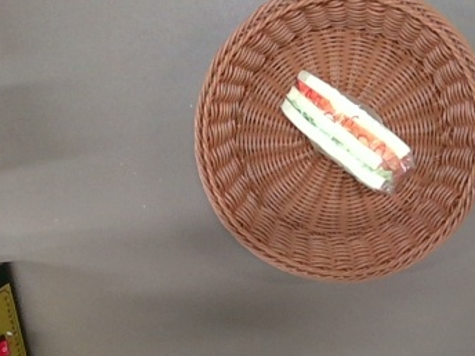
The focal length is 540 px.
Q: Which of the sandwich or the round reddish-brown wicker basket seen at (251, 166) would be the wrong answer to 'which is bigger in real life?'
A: the sandwich
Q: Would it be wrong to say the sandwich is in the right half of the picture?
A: no
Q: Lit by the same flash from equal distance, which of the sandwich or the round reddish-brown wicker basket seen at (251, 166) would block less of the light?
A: the sandwich
